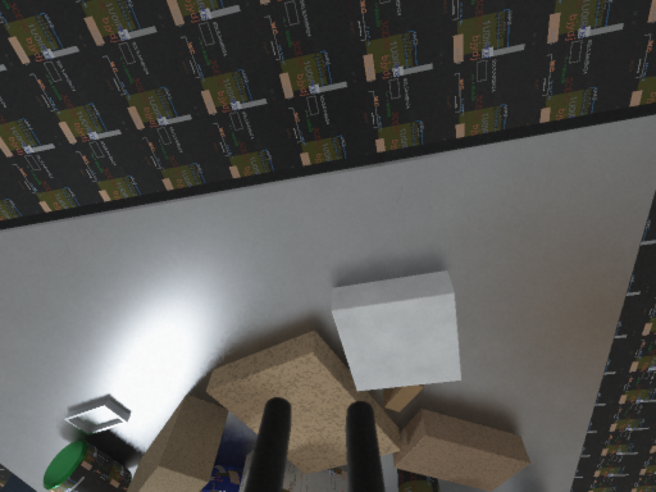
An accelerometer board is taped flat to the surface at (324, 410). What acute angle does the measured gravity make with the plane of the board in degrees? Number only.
90

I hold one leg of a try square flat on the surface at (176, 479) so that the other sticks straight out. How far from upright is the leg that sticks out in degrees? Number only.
1

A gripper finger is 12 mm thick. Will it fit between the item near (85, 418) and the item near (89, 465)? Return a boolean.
true

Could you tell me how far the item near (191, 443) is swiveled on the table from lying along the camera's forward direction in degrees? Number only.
28

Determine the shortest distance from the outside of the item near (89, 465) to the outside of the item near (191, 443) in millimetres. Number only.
23

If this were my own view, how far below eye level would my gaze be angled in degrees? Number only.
55

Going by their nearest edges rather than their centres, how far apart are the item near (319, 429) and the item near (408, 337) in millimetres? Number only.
11

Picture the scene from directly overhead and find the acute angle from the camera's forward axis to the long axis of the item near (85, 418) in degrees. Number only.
58

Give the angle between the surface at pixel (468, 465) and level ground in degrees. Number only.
0

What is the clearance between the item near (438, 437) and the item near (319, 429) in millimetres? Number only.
7

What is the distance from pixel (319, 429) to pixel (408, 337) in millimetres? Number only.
209

